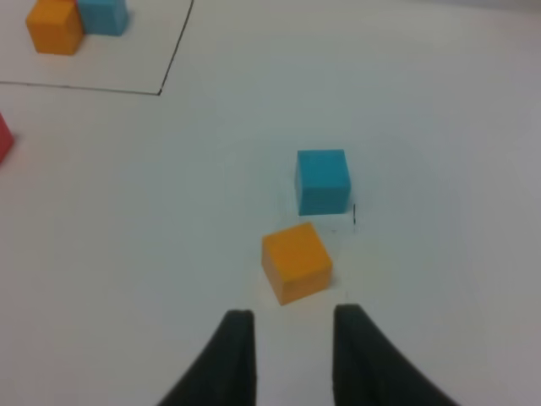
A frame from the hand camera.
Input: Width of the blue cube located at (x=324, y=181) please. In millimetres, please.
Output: about 44 millimetres
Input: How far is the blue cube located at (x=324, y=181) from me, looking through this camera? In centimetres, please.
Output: about 41.4 centimetres
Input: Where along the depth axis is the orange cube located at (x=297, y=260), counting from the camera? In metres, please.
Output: about 0.369 metres
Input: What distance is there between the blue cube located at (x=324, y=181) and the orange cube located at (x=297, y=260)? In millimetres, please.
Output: about 79 millimetres
